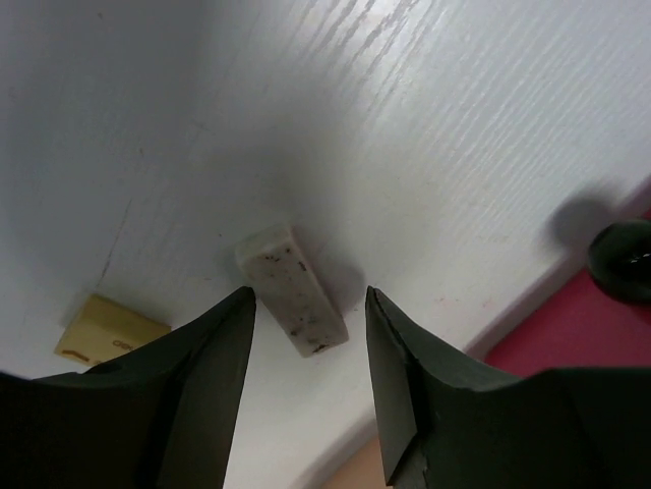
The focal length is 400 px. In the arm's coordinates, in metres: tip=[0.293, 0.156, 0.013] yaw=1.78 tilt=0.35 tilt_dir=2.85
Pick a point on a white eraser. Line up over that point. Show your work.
White eraser: at (275, 265)
Spot straight below the gripper: (308, 294)
Error right in the picture ≈ -0.012 m
Error up in the picture ≈ 0.020 m
Picture right, in the arm's axes = (cos(yaw), sin(yaw)) = (cos(1.78), sin(1.78)) = (-0.208, 0.978)
Picture up, in the arm's axes = (-sin(yaw), cos(yaw)) = (-0.978, -0.208)
Move = error right × picture right + error up × picture up = -0.012 × (-0.208, 0.978) + 0.020 × (-0.978, -0.208) = (-0.017, -0.016) m
New position = tip + move = (0.293, 0.156) + (-0.017, -0.016) = (0.276, 0.140) m
Length of the move = √((-0.017)² + (-0.016)²) = 0.023 m
Lined up already (within 0.02 m)? 0.023 ≥ 0.02, so no
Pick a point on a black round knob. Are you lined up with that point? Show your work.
Black round knob: at (620, 250)
Spot straight below the gripper: (308, 294)
Error right in the picture ≈ 0.100 m
Error up in the picture ≈ 0.026 m
Picture right, in the arm's axes = (cos(yaw), sin(yaw)) = (cos(1.78), sin(1.78)) = (-0.208, 0.978)
Picture up, in the arm's axes = (-sin(yaw), cos(yaw)) = (-0.978, -0.208)
Move = error right × picture right + error up × picture up = 0.100 × (-0.208, 0.978) + 0.026 × (-0.978, -0.208) = (-0.046, 0.092) m
New position = tip + move = (0.293, 0.156) + (-0.046, 0.092) = (0.247, 0.248) m
Length of the move = √((-0.046)² + 0.092²) = 0.103 m
Lined up (within 0.02 m)? 0.103 ≥ 0.02, so no
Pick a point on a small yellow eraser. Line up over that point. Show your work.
Small yellow eraser: at (105, 331)
Spot straight below the gripper: (308, 294)
Error right in the picture ≈ -0.072 m
Error up in the picture ≈ -0.003 m
Picture right, in the arm's axes = (cos(yaw), sin(yaw)) = (cos(1.78), sin(1.78)) = (-0.208, 0.978)
Picture up, in the arm's axes = (-sin(yaw), cos(yaw)) = (-0.978, -0.208)
Move = error right × picture right + error up × picture up = -0.072 × (-0.208, 0.978) + (-0.003) × (-0.978, -0.208) = (0.018, -0.070) m
New position = tip + move = (0.293, 0.156) + (0.018, -0.070) = (0.311, 0.086) m
Length of the move = √(0.018² + (-0.070)²) = 0.072 m
Lined up already (within 0.02 m)? 0.072 ≥ 0.02, so no
